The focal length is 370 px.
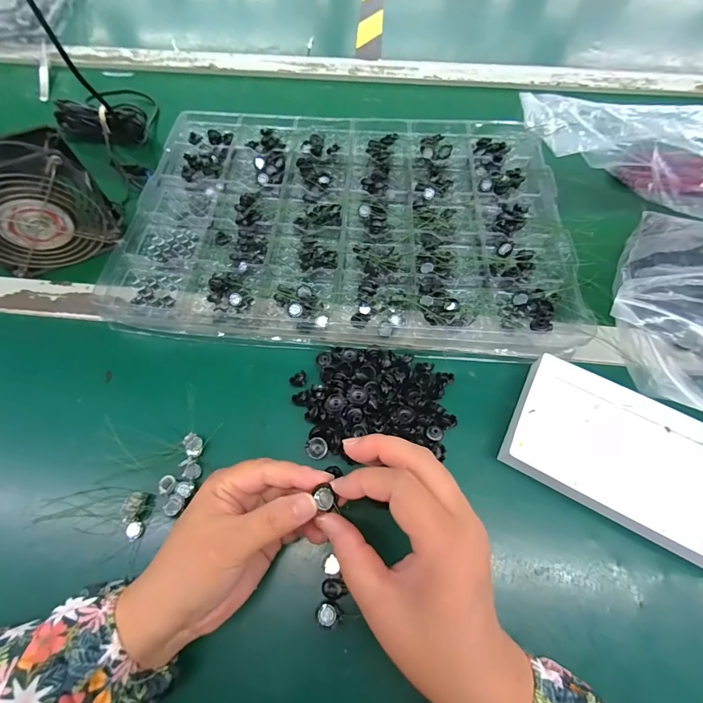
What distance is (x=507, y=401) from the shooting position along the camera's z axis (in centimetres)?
33.5

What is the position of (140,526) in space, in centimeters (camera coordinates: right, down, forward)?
(-16.3, 13.4, 28.0)

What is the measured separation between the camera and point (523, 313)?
13.99 inches

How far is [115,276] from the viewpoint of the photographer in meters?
0.348

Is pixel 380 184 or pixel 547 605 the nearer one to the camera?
pixel 547 605

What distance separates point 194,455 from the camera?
0.301m

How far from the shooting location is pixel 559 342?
33.3 centimetres

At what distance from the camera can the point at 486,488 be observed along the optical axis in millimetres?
302

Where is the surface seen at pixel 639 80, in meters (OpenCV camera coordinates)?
(0.419, -0.396, 0.562)

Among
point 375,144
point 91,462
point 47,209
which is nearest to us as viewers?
point 91,462

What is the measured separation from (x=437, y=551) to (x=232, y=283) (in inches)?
11.16

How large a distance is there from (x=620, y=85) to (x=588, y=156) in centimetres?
19.9

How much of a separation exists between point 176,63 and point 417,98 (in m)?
0.379

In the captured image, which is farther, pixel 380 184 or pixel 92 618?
pixel 380 184

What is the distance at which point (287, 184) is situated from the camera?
0.416m

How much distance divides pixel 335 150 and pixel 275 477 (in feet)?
1.304

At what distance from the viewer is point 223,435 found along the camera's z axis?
1.016 feet

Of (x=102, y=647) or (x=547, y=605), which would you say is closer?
(x=102, y=647)

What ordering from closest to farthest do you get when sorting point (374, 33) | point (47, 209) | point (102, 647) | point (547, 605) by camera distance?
point (102, 647)
point (547, 605)
point (47, 209)
point (374, 33)

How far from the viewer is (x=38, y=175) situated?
31.8 cm

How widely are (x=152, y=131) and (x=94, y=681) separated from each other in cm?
60.5

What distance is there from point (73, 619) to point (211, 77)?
2.277 feet

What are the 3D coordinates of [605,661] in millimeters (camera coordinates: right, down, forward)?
(170, 208, 259)
